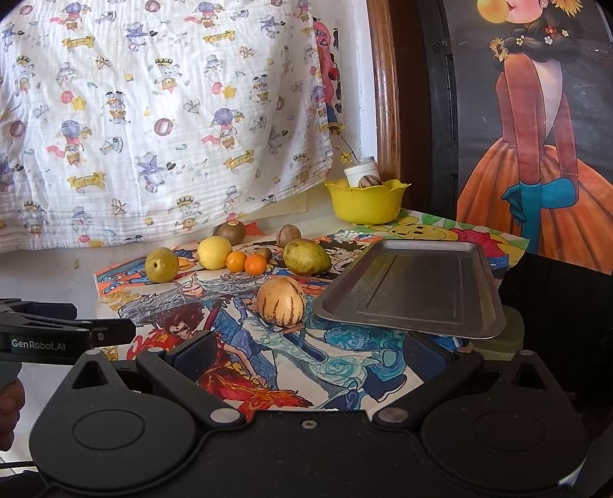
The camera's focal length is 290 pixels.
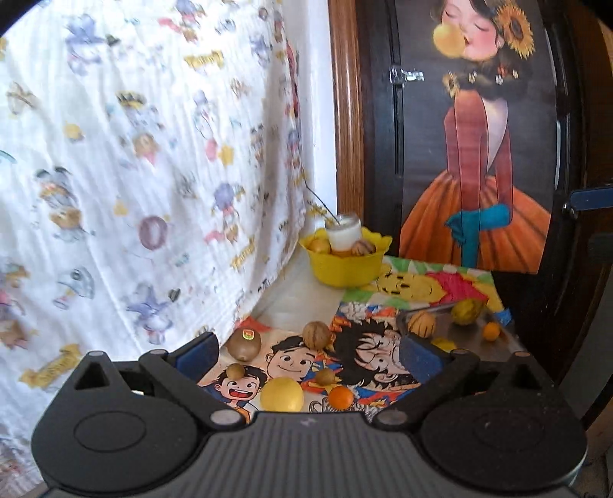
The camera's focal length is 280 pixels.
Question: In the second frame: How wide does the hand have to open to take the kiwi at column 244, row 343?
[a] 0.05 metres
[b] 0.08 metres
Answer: a

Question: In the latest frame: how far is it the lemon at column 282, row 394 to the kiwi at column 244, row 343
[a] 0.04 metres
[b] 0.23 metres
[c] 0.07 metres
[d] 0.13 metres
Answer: d

